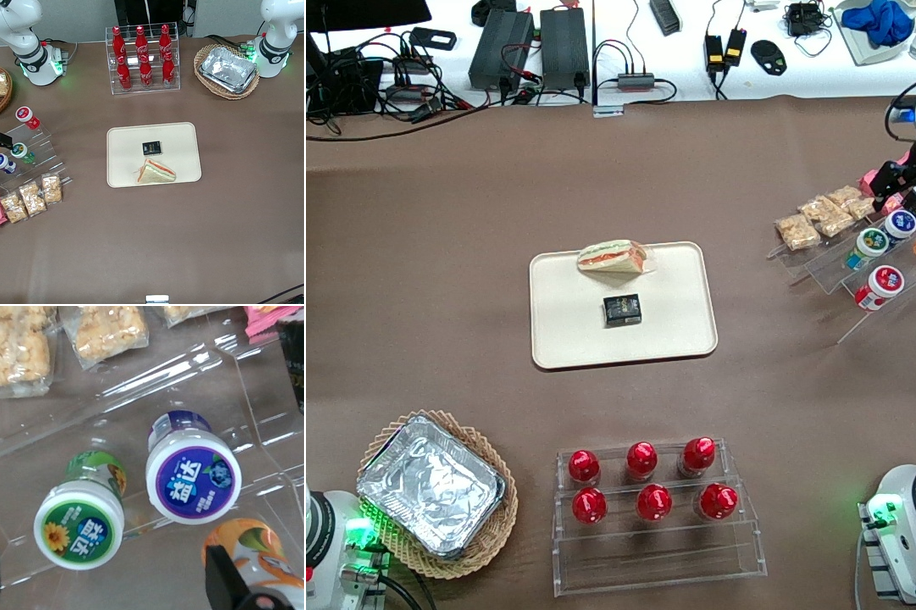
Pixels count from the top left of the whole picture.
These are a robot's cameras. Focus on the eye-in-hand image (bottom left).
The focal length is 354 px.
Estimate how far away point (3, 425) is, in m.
0.379
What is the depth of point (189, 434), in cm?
20.5
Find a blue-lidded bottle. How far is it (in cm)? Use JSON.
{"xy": [191, 471], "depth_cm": 19.9}
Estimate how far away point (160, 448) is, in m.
0.205
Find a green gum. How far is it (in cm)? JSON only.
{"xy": [82, 520], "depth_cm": 21.3}
